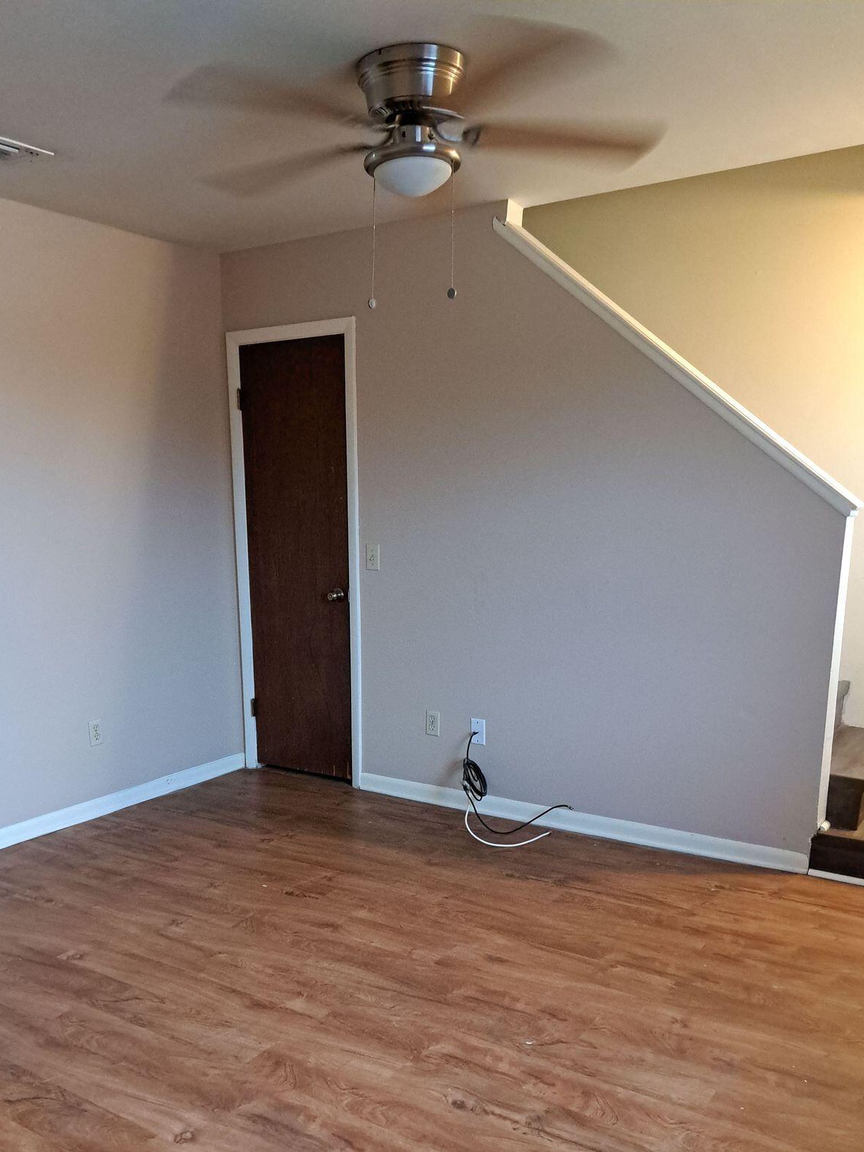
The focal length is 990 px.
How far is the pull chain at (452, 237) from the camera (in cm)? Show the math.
Edges: (451, 175), (451, 300)
Real size ≈ 32.8 cm
Size in the image = 300 - 175 = 125 px
Distance from the camera = focal length × real size / size in the image = 990 × 32.8 / 125 = 259.8 cm
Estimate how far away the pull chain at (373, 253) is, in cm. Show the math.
Edges: (373, 179), (372, 310)
Real size ≈ 36.1 cm
Size in the image = √((373 - 372)² + (310 - 179)²) = 131 px
Distance from the camera = focal length × real size / size in the image = 990 × 36.1 / 131 = 272.8 cm
